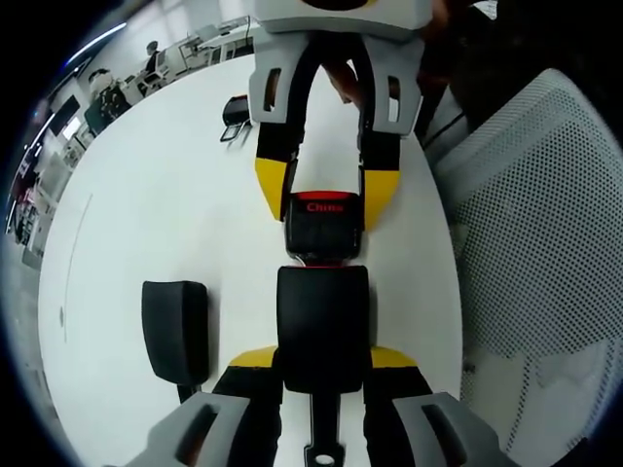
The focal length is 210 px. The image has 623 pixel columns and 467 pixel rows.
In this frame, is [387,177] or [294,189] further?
[294,189]

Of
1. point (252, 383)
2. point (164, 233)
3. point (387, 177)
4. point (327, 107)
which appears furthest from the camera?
point (327, 107)

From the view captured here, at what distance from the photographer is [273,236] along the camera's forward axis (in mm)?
159

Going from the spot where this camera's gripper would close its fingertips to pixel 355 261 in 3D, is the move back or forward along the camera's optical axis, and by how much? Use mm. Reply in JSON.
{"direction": "forward", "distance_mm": 34}

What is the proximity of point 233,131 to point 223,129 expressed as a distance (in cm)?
3.2

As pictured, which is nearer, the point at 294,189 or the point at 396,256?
the point at 396,256

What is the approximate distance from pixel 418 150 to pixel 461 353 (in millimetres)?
202

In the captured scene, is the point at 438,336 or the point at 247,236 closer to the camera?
the point at 438,336

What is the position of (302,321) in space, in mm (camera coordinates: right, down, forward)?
(-10, 38, 102)

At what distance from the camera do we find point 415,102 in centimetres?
8.3

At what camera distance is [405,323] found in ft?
0.436

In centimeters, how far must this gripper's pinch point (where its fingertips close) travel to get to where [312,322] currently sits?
2.6

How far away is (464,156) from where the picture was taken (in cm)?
14.4

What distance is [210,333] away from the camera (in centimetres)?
13.4

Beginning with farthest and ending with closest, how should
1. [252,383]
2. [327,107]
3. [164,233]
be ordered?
1. [327,107]
2. [164,233]
3. [252,383]

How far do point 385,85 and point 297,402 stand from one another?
0.668ft

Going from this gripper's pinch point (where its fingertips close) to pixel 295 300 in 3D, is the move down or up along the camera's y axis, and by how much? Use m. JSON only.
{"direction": "up", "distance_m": 0.031}

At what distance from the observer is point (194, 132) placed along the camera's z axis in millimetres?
219

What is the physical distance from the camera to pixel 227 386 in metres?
0.063

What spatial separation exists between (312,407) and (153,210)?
0.246 meters

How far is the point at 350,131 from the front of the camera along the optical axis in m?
0.197

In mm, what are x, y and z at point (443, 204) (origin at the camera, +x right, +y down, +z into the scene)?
(120, -42, 174)

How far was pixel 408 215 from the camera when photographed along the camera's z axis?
0.528ft

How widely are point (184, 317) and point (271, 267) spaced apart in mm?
75

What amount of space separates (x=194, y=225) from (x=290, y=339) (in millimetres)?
140

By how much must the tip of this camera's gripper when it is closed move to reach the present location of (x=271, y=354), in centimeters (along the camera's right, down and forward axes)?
(-2.9, -0.5, -2.3)

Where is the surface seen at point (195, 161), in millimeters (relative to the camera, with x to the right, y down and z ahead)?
(-149, -103, 196)
